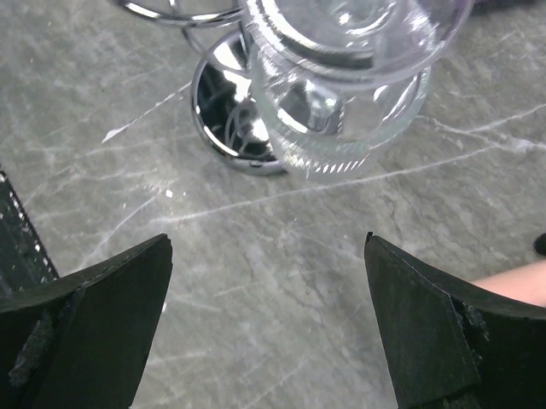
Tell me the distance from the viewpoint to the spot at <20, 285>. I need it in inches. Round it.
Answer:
Around 13 in.
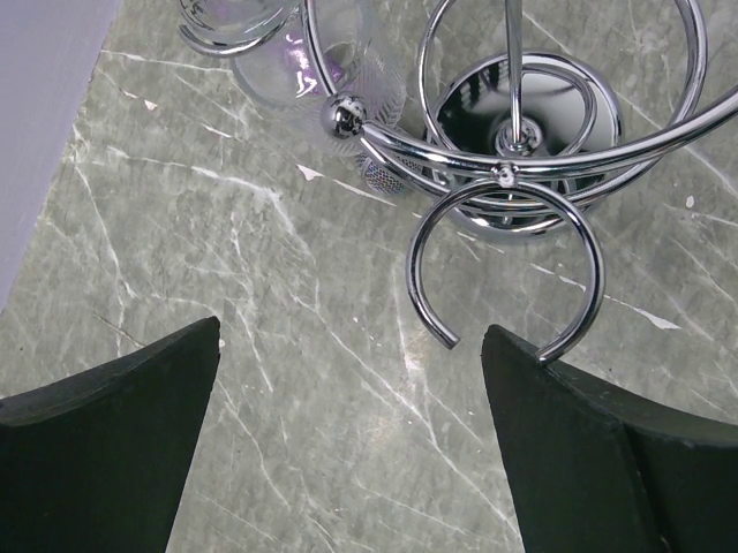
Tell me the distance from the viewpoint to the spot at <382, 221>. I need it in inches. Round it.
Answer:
Around 15 in.
